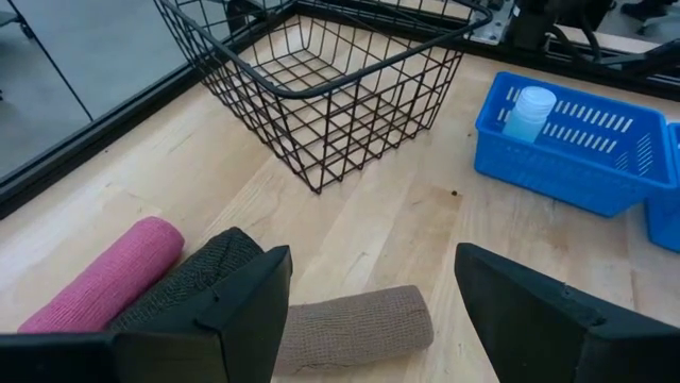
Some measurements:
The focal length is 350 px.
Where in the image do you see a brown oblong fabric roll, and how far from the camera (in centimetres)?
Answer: (x=356, y=326), 21 centimetres
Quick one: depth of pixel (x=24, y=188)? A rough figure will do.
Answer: 30 centimetres
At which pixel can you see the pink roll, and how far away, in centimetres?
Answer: (x=101, y=279), 22 centimetres
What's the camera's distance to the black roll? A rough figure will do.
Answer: 23 centimetres
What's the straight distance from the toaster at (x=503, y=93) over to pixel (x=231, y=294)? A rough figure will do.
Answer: This image doesn't seem to have a toaster in it.
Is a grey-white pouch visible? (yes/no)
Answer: No
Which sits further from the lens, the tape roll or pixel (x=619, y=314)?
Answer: I can't tell, because I don't see any tape roll.
